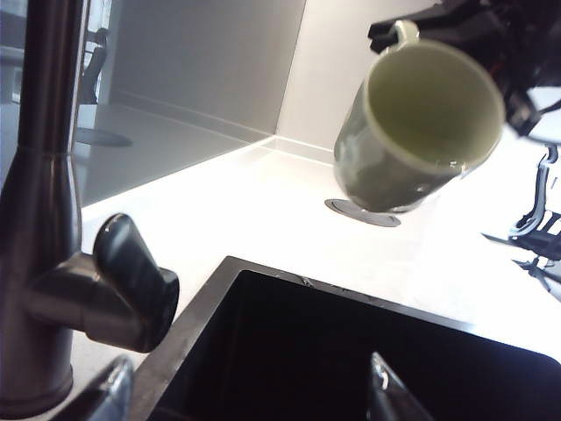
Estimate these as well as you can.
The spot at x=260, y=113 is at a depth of 104.7 centimetres.
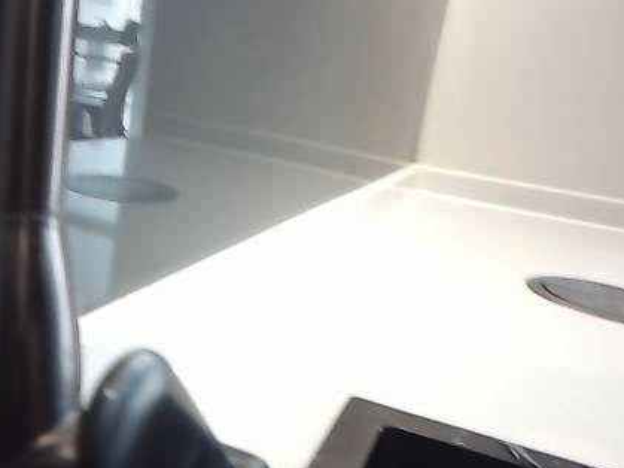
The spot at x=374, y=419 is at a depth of 39.3 centimetres.
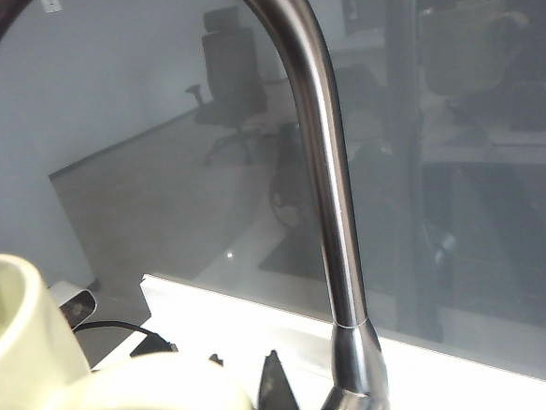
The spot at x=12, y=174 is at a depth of 60.9 centimetres.
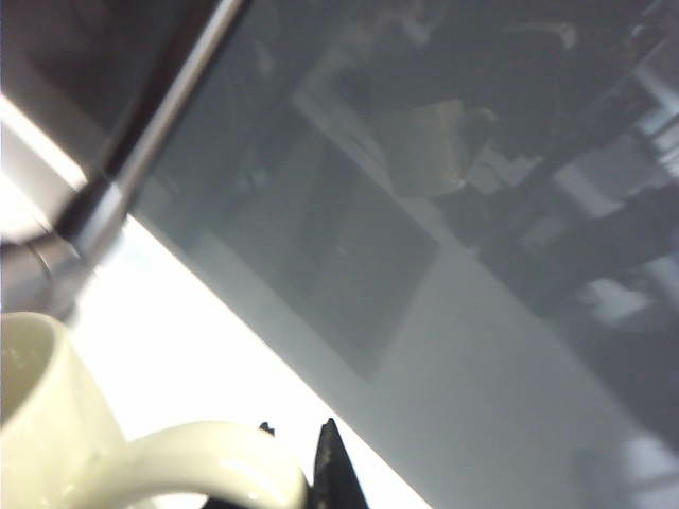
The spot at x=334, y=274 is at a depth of 34.7 centimetres.
